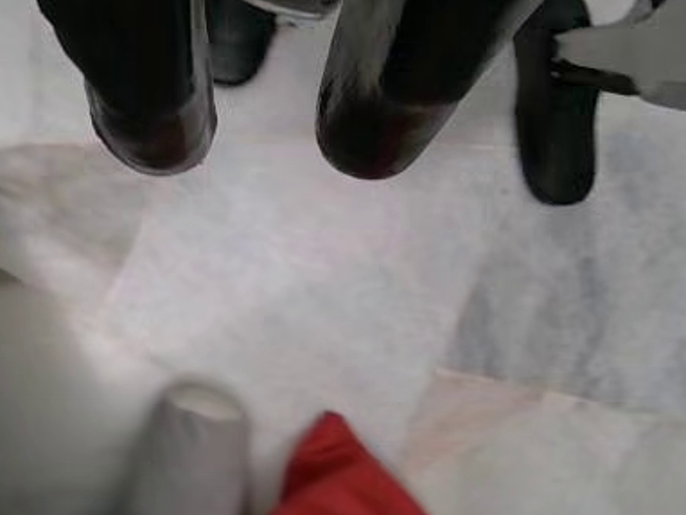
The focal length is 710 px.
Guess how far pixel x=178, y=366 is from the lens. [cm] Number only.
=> 61.4
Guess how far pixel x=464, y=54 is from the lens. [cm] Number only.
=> 6.9
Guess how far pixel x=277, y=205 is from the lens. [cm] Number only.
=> 61.9
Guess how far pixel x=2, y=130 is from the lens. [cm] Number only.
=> 56.4
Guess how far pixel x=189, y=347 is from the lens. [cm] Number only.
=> 61.4
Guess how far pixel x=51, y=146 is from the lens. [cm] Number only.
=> 57.4
